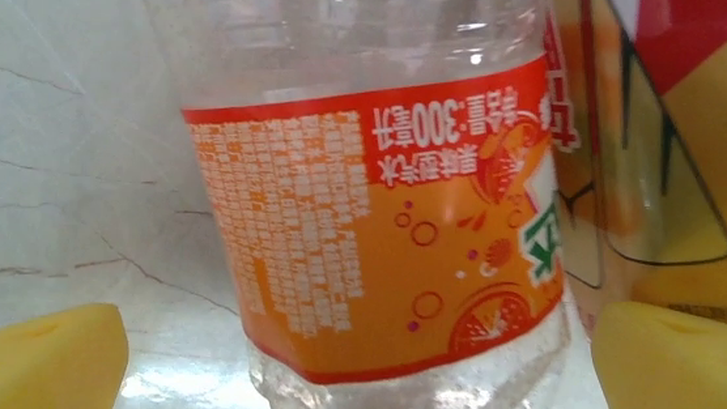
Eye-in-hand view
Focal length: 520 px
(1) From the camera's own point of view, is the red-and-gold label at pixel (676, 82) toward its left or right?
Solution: right
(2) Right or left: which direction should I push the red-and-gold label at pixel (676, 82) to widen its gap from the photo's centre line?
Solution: right
